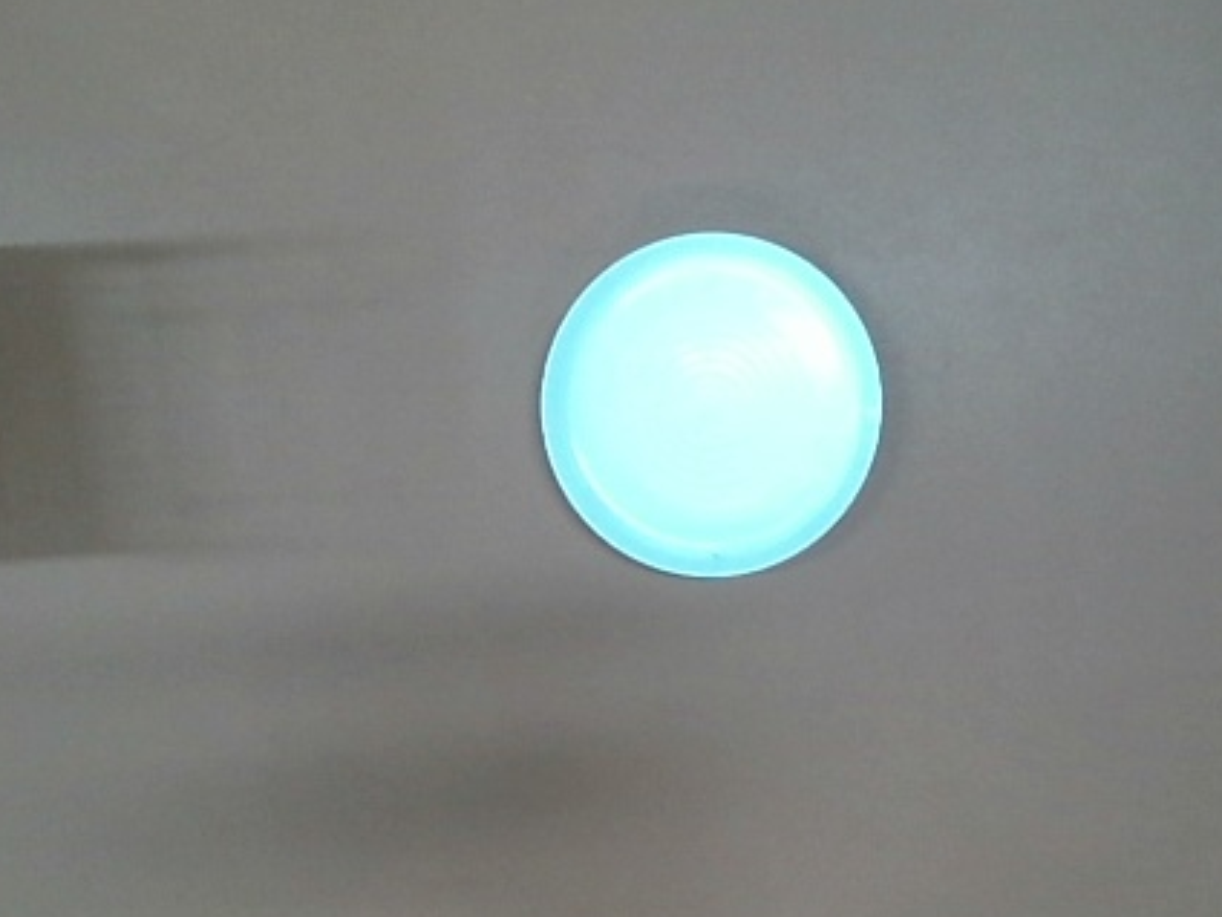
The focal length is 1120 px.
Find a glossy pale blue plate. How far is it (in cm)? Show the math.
Location: (713, 396)
Edges: (711, 235), (711, 575)
Apparent size = 575 − 235 = 340 px
True size ≈ 18.6 cm
Depth = focal length × true size / apparent size = 1120 × 18.6 / 340 = 61.3 cm
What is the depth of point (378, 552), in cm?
64.2
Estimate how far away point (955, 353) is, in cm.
61.6
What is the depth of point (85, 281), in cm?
62.3
